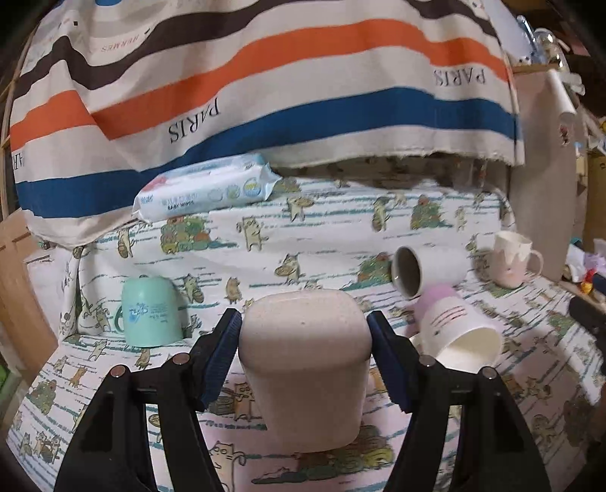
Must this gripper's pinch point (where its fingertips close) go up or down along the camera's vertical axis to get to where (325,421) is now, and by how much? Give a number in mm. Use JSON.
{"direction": "down", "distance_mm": 55}

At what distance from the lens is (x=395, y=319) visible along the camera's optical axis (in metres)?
0.289

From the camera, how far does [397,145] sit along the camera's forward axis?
0.304 m

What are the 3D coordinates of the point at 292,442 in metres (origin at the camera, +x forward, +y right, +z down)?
(0.108, -0.006, 0.117)

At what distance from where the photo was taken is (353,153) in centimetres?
35.8

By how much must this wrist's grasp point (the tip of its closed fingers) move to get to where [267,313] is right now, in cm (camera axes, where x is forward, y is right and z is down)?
(-2.2, -1.7, -0.6)

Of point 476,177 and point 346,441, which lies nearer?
point 346,441

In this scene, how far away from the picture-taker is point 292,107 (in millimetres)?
318

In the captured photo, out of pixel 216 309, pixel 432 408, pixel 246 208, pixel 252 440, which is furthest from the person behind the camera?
pixel 216 309

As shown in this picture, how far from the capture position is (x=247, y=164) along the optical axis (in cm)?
31.0

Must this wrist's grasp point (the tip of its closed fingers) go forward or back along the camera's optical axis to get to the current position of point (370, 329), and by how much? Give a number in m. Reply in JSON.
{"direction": "back", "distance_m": 0.027}

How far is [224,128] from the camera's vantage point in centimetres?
33.8

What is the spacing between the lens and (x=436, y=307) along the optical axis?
20.9 cm

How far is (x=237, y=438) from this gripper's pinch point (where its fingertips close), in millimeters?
138

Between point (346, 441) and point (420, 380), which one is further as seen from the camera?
point (346, 441)

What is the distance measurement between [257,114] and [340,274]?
29.9cm

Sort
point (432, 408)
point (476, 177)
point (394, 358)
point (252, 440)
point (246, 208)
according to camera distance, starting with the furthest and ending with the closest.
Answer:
point (476, 177) > point (246, 208) > point (252, 440) > point (394, 358) > point (432, 408)

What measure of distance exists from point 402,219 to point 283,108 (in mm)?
267

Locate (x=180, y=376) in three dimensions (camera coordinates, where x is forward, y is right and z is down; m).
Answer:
(0.064, -0.041, 0.042)

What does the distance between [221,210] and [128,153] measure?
0.218 m

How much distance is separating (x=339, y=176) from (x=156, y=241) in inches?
14.02

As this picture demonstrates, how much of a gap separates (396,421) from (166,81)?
0.528 metres

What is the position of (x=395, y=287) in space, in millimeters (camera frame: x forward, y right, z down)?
(371, 158, 59)

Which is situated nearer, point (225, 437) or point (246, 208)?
point (225, 437)

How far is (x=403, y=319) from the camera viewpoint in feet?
0.929

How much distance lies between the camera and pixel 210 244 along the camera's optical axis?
31.4 centimetres

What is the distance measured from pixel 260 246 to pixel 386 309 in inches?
8.10
